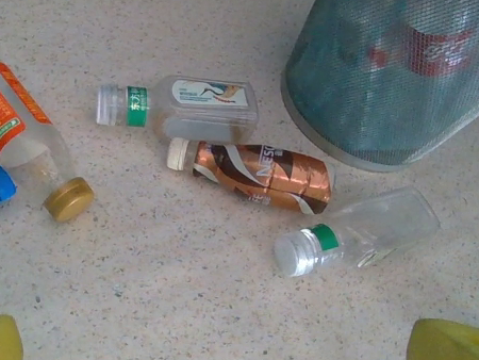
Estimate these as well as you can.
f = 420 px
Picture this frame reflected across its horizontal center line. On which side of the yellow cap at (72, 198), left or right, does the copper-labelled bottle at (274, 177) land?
right

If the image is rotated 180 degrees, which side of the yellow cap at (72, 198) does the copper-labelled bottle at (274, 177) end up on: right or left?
left

